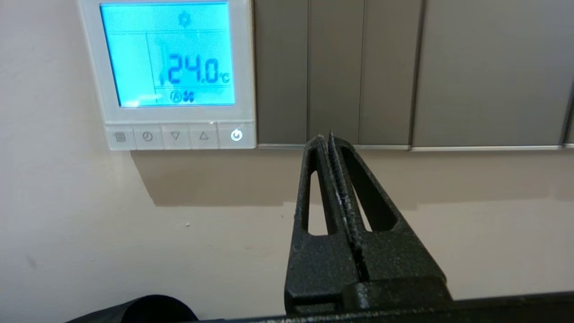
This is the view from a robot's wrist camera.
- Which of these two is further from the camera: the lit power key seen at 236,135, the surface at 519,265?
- The more distant is the surface at 519,265.
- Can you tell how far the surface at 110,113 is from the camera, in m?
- About 0.154 m from the camera.
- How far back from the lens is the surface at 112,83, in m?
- Roughly 0.148 m.
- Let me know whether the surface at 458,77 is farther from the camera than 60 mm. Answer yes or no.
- yes
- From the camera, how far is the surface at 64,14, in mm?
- Maybe 157 mm.
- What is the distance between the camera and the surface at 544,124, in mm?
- Its depth is about 158 mm.
